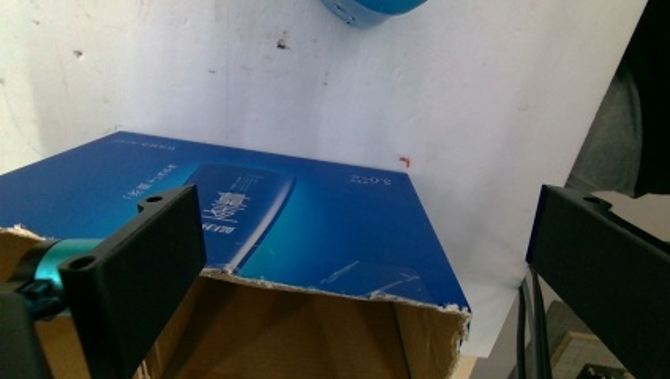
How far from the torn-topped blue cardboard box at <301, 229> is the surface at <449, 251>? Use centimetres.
20.0
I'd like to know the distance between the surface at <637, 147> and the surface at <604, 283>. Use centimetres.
39.1
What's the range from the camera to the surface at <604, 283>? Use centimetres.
7.5
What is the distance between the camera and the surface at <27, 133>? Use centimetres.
28.2
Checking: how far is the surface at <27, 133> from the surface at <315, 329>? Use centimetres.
28.4
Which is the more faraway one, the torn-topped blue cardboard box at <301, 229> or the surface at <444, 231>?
surface at <444, 231>
